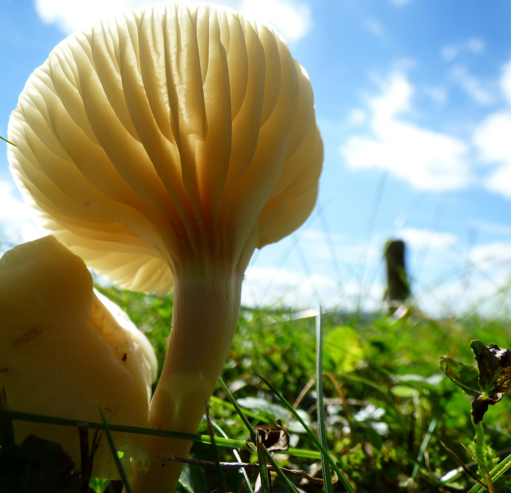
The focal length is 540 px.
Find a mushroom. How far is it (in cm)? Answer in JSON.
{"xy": [173, 175], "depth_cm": 9.8}
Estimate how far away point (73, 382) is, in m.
0.087
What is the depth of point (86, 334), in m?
0.094
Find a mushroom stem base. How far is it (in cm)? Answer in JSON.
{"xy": [191, 368], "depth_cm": 9.3}
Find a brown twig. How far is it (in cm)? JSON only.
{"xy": [238, 466], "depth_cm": 8.4}
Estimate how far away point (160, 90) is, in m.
0.094
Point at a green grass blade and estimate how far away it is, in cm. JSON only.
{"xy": [322, 400], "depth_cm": 9.1}
